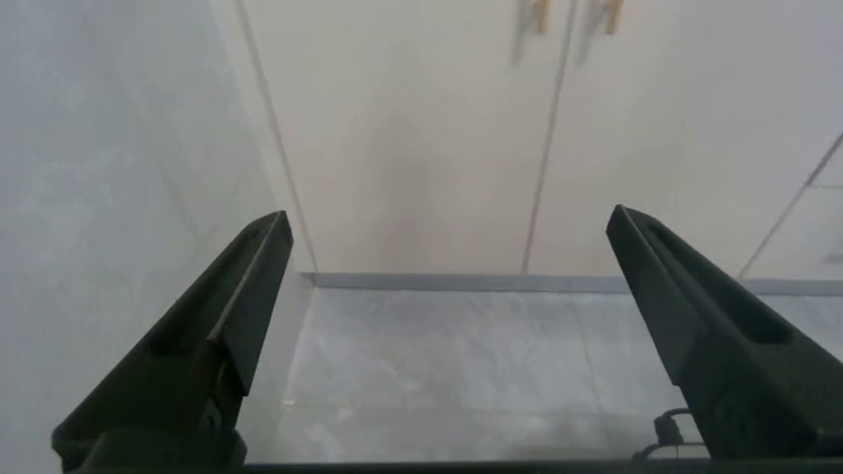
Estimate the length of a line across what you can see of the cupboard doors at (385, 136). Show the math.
Real size ≈ 36.3 cm
Edge pixels: (283, 136), (545, 136)
Size in pixels = 545 - 283 = 262 px
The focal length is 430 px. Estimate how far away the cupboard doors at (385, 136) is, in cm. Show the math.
Depth = focal length × real size / size in pixels = 430 × 36.3 / 262 = 59.6 cm
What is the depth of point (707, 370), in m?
0.090
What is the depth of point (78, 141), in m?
0.325
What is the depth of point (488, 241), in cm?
72.2
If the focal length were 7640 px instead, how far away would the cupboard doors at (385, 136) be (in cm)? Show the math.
Depth = focal length × real size / size in pixels = 7640 × 36.3 / 262 = 1058.5 cm
